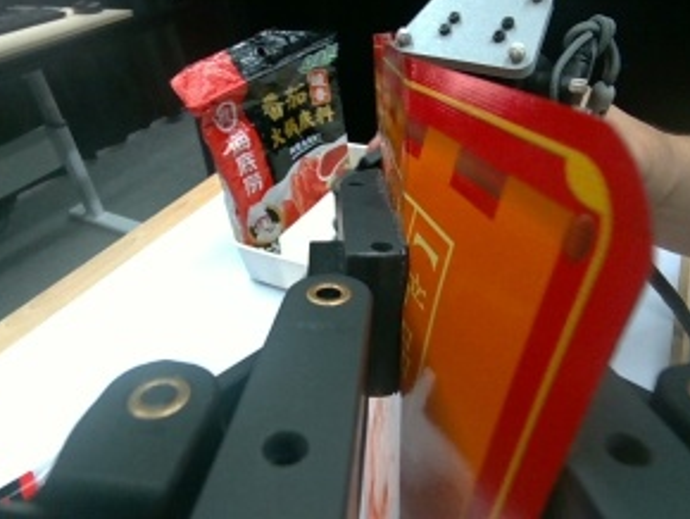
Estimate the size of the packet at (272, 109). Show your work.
Physical span: about 16.0 cm
Edges: (244, 41), (313, 206)
Span in the image = sqrt((313 - 244)^2 + (206 - 41)^2) = 179 px
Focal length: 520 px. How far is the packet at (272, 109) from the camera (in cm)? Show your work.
Depth = focal length * physical span / span in the image = 520 * 16.0 / 179 = 46.5 cm
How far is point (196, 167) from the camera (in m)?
2.204
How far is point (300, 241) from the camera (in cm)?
47.7
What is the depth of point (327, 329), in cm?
7.0
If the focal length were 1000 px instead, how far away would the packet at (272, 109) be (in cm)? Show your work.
Depth = focal length * physical span / span in the image = 1000 * 16.0 / 179 = 89.4 cm
